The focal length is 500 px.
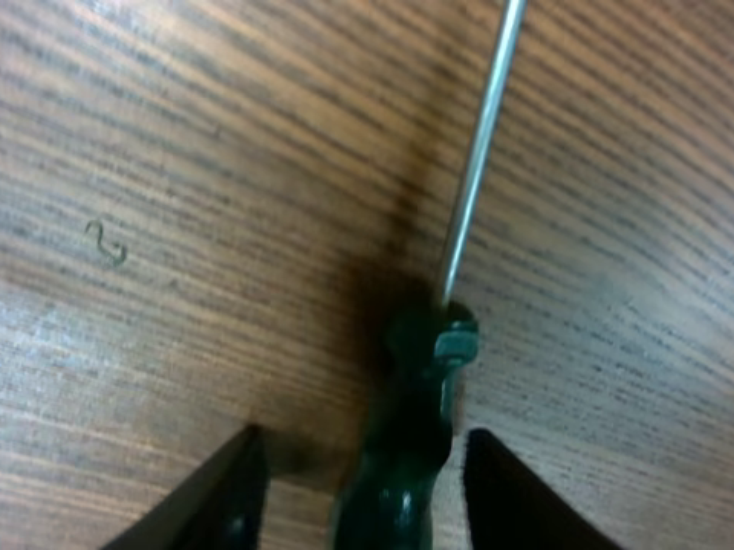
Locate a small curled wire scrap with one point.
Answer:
[109,242]

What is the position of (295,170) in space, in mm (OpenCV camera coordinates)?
(-11, -17, 79)

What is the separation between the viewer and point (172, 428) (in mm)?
92

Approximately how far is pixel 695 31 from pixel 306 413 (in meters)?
0.09

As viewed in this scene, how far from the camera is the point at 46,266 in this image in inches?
3.13

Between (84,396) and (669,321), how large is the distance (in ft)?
0.37

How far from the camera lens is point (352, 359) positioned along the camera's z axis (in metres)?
0.09

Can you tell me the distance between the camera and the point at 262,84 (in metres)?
0.07

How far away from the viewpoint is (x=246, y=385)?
3.58 inches

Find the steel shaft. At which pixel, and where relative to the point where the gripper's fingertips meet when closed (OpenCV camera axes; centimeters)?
[479, 153], offset (1.9, -5.4, -1.4)

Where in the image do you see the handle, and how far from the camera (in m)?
(409,443), 0.083 m

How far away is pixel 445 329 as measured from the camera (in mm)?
79

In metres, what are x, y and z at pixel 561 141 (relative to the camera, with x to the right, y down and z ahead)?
(0.033, -0.022, 0.083)

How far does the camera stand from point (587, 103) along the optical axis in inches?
3.19

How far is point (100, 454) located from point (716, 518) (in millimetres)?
141

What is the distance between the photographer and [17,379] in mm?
85

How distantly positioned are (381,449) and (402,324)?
22 mm
